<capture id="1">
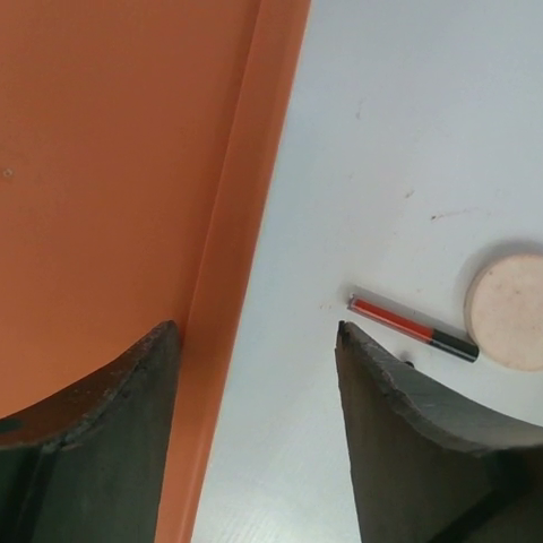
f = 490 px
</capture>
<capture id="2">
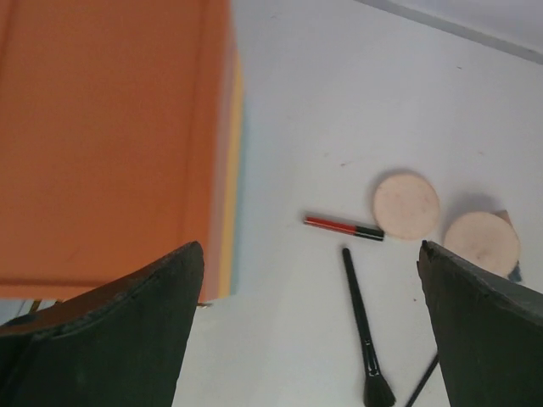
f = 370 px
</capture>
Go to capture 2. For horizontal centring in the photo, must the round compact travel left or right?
left
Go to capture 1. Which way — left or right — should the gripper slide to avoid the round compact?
left
